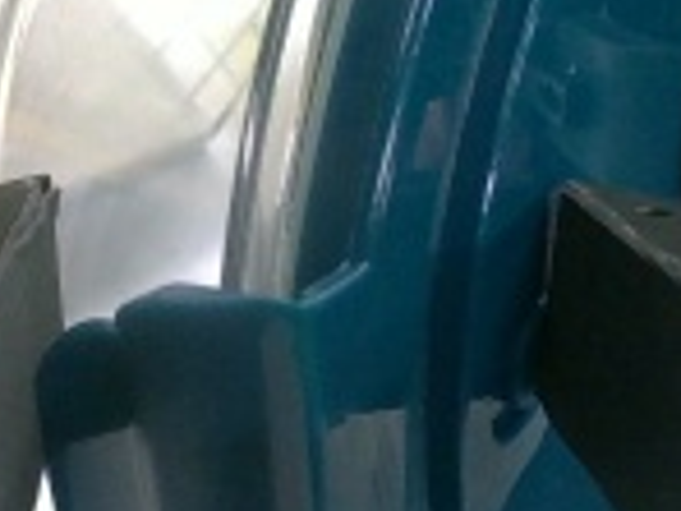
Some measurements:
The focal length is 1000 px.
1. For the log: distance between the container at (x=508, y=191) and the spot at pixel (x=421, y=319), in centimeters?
1.7cm
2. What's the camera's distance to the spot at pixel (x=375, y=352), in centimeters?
9.0cm
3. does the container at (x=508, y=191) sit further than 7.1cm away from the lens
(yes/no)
yes
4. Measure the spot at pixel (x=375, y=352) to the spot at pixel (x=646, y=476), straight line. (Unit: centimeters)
2.8cm
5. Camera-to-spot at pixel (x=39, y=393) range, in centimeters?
9.4cm
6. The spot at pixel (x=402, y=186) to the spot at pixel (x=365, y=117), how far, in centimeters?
0.7cm
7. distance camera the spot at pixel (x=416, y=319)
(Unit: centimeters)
9.5cm
